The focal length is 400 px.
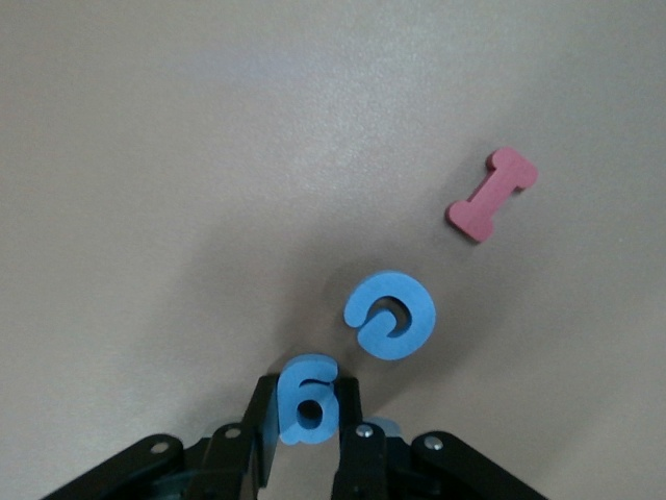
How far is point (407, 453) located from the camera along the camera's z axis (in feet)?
0.374

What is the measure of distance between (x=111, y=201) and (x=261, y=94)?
69mm

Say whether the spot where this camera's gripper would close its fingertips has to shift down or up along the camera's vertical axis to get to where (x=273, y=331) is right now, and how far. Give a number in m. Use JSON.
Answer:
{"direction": "up", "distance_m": 0.029}

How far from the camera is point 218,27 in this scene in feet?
0.468

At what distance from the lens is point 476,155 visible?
14.4 cm

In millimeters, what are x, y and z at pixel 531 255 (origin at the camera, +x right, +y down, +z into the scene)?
(72, 1, 147)

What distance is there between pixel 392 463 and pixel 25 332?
0.488 feet

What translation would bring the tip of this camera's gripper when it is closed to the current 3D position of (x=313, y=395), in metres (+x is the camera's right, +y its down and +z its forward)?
(0.003, -0.007, -0.016)

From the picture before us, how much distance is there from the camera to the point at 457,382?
0.501ft

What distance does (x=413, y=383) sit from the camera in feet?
0.504

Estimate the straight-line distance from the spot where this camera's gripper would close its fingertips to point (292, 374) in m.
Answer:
0.022

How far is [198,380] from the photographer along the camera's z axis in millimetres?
157

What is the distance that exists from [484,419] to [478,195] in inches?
3.37

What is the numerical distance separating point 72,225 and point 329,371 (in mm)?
112

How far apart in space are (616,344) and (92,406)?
205mm

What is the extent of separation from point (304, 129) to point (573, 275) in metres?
0.112

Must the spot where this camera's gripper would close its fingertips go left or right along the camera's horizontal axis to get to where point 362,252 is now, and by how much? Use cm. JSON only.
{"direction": "right", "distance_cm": 2.1}

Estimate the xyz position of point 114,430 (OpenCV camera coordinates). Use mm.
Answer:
(-89, 72, 160)

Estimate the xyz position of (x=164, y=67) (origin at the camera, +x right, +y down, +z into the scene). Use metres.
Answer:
(-0.062, -0.067, 0.145)

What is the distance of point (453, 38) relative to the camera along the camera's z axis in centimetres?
14.0

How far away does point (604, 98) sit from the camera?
0.140m

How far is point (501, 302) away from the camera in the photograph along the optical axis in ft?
0.489
